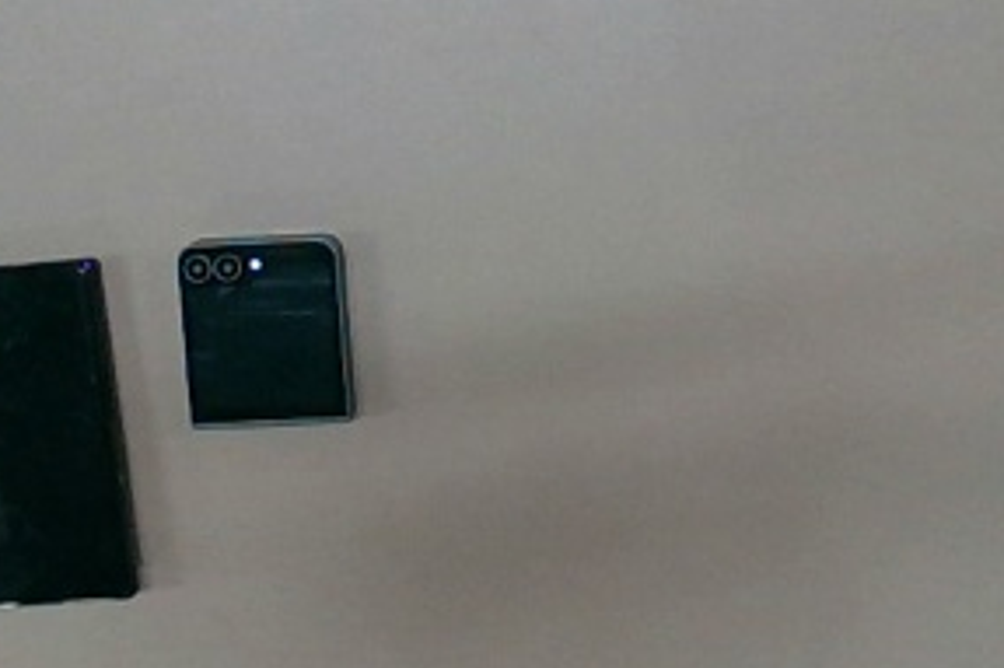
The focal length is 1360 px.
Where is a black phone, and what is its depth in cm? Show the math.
Location: (29, 334)
Opposite edges: (17, 266), (64, 598)
Size in the image = √((64 - 17)² + (598 - 266)²) = 335 px
True size ≈ 15.6 cm
Depth = focal length · true size / size in the image = 1360 · 15.6 / 335 = 63.3 cm
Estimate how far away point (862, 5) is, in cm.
58.1
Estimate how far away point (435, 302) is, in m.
0.606
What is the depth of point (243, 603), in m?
0.630
